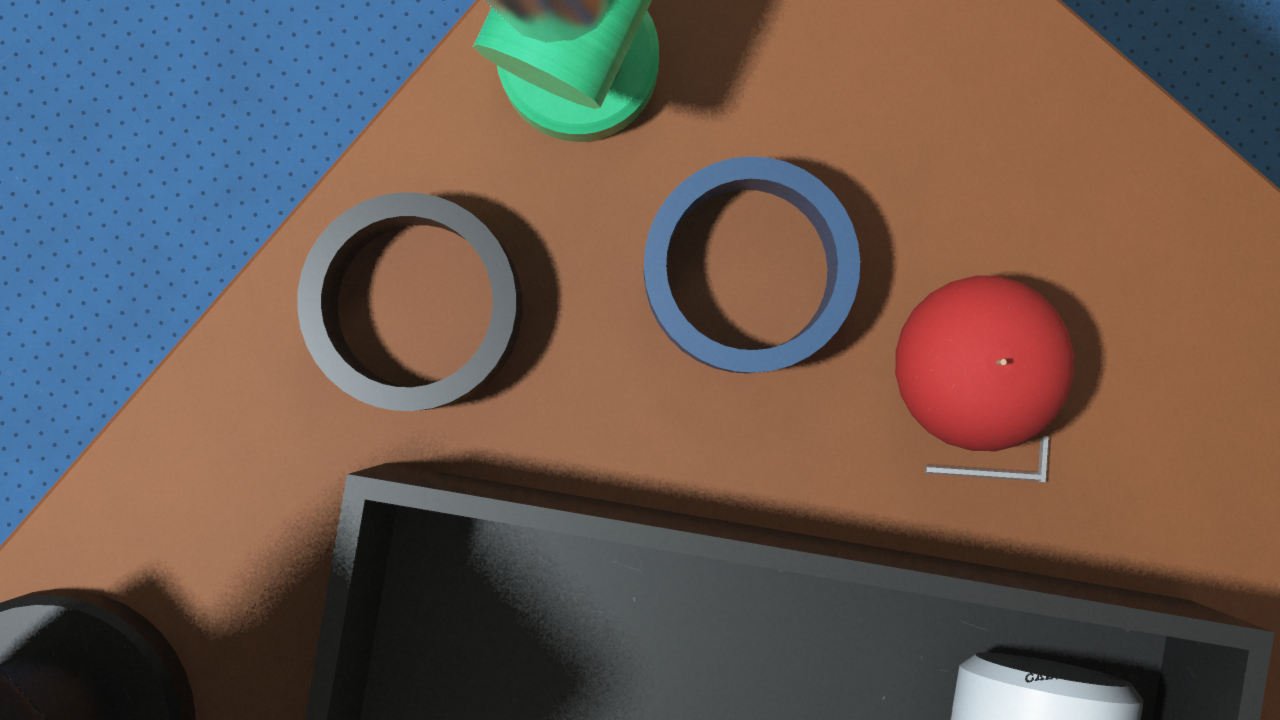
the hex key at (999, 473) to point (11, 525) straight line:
1.075 meters
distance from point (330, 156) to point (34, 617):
0.883 meters
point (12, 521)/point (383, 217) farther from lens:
point (12, 521)
